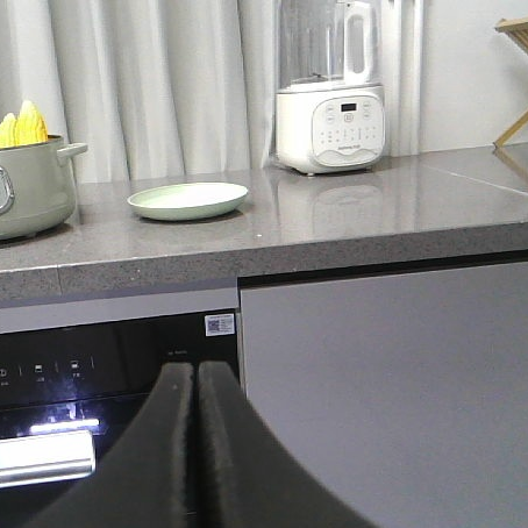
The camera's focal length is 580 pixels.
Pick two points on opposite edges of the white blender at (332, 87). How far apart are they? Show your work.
Actual size ≈ 22.3 cm
Edge pixels: (279, 87), (382, 87)
Size in pixels = 382 − 279 = 103 px
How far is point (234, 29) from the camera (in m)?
1.268
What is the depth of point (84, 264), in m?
0.729
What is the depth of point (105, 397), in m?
0.808
